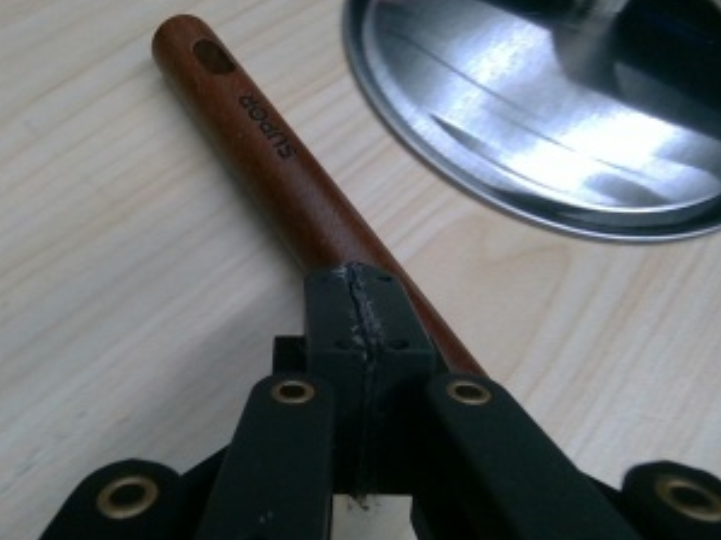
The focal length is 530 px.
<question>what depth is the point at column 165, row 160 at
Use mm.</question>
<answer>138 millimeters</answer>
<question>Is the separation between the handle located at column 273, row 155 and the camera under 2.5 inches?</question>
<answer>No</answer>
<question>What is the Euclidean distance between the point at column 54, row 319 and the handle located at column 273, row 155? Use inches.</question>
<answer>2.5 inches</answer>
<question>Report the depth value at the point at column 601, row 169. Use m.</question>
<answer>0.159 meters</answer>
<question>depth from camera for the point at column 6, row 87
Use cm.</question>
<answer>14.0 centimeters</answer>
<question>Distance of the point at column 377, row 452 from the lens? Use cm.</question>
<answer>8.0 centimeters</answer>
